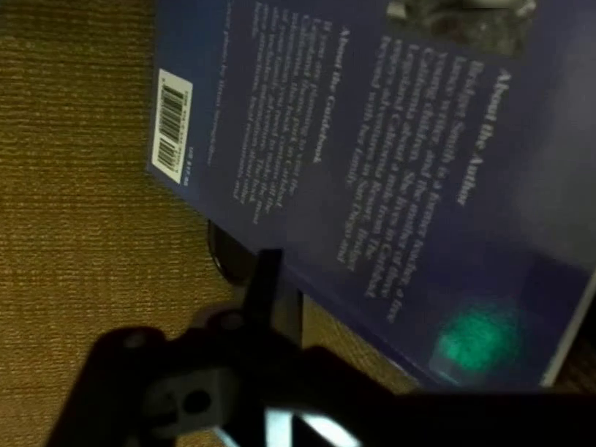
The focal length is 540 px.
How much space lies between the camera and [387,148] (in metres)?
0.170

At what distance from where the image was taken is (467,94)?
146mm

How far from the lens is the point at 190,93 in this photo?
0.253 metres

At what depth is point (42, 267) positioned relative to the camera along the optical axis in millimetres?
320

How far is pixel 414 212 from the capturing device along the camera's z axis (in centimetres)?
16.4

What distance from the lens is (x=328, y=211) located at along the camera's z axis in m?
0.191

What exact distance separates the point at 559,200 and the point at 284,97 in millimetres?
110

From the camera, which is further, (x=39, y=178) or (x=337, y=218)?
(x=39, y=178)

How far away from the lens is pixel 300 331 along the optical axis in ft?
1.187

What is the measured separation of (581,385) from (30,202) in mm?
276

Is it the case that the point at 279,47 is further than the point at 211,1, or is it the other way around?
the point at 211,1

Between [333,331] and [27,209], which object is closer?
[333,331]

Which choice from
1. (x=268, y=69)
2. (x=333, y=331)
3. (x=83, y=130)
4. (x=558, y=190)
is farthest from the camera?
(x=83, y=130)

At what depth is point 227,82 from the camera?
23.0 centimetres

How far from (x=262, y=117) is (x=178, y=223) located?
0.124 meters

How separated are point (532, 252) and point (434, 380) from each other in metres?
0.052

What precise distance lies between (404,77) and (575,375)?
0.097 metres

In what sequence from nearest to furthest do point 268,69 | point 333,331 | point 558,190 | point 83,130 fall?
point 558,190 → point 268,69 → point 333,331 → point 83,130

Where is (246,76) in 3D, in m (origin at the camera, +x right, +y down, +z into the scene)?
(-0.021, -0.060, 0.220)

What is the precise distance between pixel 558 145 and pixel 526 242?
0.026 meters

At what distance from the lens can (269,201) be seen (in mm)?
218

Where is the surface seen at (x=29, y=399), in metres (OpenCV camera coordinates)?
(-0.181, 0.119, 0.376)

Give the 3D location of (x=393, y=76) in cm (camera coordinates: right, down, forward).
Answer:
(3.0, -4.6, 16.5)
